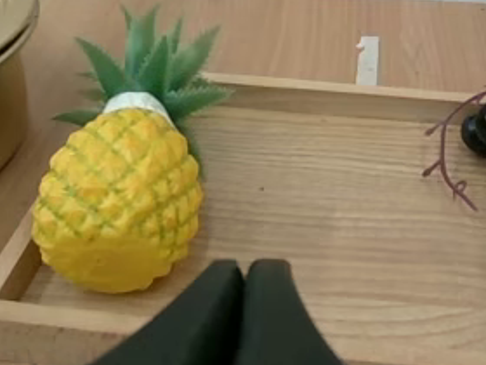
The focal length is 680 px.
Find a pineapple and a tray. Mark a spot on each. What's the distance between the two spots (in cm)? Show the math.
Pineapple: at (117, 211), depth ≈ 22.3 cm
Tray: at (426, 289), depth ≈ 26.3 cm
Offset across the image ≈ 11.4 cm
Depth offset = 26.3 - 22.3 = 4.0 cm
Straight-line distance = √(offset across the image² + depth offset²) = √(11.4² + 4.0²) = 12.1 cm
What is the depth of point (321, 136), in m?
0.34
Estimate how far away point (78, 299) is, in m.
0.25
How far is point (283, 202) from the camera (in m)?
0.30
